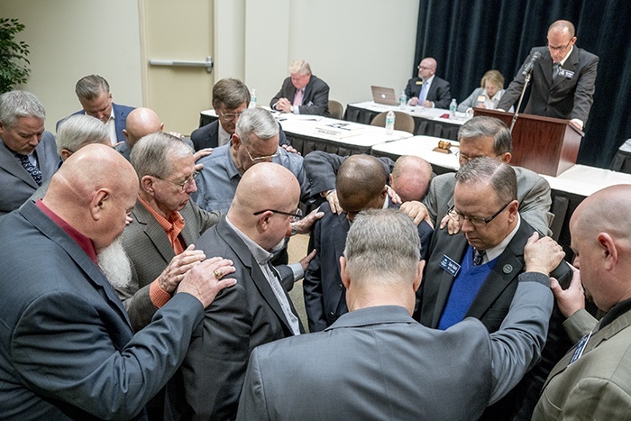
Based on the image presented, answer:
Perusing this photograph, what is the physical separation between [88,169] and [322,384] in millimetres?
876

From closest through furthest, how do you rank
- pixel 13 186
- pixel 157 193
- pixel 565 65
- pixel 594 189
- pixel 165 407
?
pixel 165 407, pixel 157 193, pixel 13 186, pixel 594 189, pixel 565 65

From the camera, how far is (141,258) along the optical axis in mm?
1916

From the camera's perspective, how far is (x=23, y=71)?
671 cm

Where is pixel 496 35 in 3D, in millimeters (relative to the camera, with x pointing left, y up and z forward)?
(-3244, 3138, 8711)

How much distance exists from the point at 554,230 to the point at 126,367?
3.13m

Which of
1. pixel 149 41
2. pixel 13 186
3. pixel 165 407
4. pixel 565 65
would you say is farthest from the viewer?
pixel 149 41

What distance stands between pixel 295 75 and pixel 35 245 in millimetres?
5771

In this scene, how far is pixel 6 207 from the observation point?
2820 millimetres

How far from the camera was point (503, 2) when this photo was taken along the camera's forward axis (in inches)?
332

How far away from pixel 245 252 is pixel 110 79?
6.53 metres

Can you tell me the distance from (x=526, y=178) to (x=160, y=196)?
6.23 feet

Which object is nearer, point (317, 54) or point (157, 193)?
point (157, 193)

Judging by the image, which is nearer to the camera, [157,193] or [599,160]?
[157,193]

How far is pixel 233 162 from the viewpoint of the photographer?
285 centimetres

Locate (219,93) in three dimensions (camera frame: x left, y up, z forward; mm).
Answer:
(663, 809, 3352)

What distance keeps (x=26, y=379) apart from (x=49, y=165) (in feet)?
7.65

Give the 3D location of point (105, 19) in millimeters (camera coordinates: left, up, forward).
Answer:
(2982, 2719, 6906)

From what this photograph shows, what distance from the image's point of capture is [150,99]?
7402 mm

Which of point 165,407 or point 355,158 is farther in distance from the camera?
point 355,158

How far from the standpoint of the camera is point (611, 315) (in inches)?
48.2

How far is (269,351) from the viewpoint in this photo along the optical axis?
111 cm

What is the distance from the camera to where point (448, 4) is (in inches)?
360
